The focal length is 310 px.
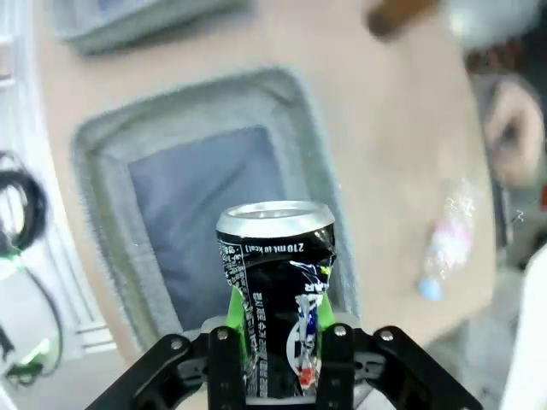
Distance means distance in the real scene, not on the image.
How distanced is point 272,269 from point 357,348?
0.041 m

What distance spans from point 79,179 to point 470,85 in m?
0.544

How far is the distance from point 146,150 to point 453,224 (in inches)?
16.79

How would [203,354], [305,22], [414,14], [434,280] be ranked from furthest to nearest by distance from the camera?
[434,280] > [305,22] > [414,14] > [203,354]

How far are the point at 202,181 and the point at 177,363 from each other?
0.829 ft

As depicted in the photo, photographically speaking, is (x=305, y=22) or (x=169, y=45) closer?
(x=169, y=45)

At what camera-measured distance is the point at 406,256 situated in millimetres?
396

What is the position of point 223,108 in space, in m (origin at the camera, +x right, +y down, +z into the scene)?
(-0.053, -0.109, 0.313)

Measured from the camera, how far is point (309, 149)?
0.983 feet

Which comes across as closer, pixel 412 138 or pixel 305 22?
pixel 305 22

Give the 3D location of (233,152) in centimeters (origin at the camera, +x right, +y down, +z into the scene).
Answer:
(-4.3, -6.3, 32.7)

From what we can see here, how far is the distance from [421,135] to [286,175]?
0.671ft

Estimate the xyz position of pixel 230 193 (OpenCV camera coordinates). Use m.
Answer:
(-0.047, -0.019, 0.332)

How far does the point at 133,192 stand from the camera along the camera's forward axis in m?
0.311

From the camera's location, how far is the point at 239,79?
267 millimetres

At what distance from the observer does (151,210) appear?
12.53 inches

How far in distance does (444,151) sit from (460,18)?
0.258 meters

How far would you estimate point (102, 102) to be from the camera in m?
0.296

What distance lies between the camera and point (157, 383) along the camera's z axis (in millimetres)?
82

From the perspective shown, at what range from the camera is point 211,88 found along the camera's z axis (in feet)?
0.894

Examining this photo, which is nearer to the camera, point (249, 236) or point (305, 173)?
point (249, 236)

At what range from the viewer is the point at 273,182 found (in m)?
0.339

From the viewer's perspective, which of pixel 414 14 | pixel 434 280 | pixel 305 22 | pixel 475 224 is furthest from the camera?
pixel 475 224
